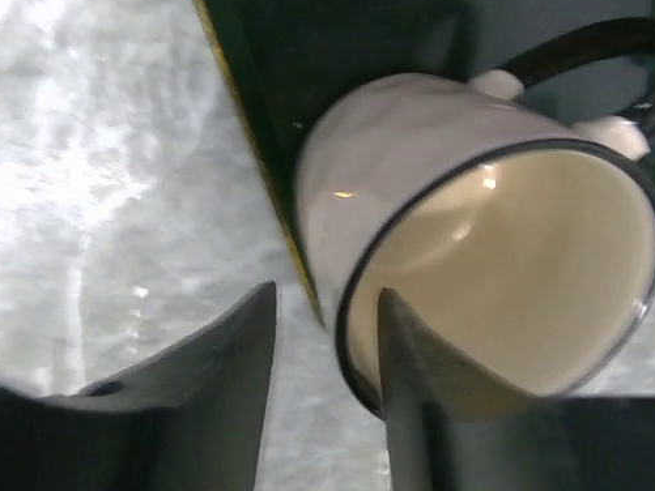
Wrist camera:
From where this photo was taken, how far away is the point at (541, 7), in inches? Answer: 7.1
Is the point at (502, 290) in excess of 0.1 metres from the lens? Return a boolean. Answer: True
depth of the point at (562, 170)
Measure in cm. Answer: 14.0
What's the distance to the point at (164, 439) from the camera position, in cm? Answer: 6.3
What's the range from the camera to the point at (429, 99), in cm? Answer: 13.4
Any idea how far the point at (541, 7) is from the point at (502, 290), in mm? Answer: 104
